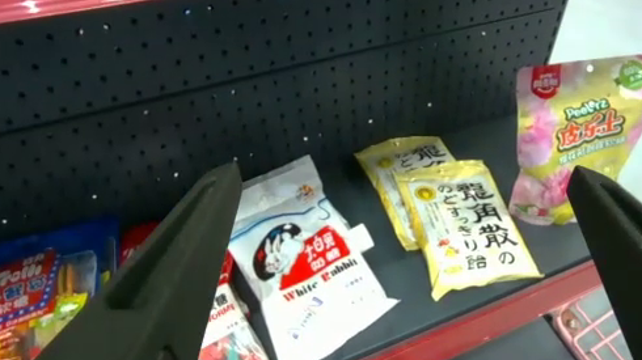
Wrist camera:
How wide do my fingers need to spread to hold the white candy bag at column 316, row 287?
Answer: roughly 11.6 cm
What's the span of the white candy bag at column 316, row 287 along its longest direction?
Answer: It measures roughly 21.5 cm.
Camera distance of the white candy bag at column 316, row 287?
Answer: 45.3 cm.
